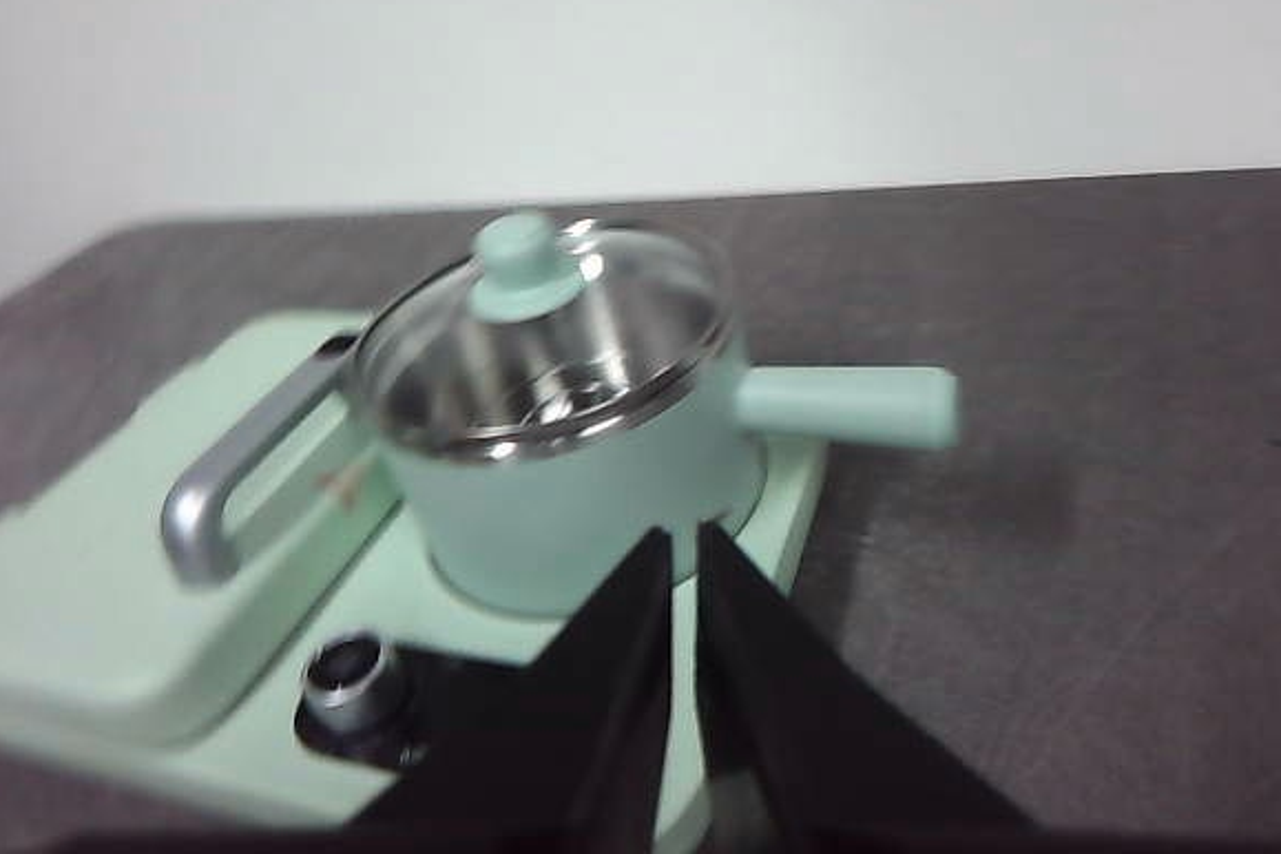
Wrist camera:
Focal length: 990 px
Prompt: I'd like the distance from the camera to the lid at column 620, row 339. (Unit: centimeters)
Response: 44

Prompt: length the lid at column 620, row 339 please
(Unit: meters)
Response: 0.15

